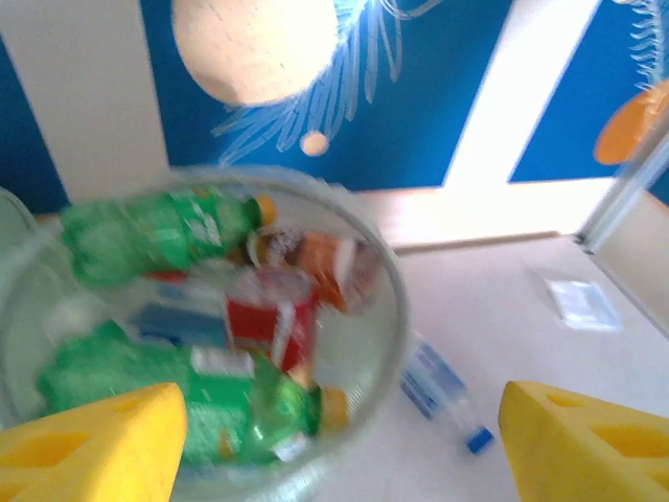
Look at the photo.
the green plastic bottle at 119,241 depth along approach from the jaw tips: 18 centimeters
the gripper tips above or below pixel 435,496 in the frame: above
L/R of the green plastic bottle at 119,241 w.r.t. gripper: left
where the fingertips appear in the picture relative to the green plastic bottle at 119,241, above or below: below
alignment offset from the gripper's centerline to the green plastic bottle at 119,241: left 15 centimeters, down 4 centimeters
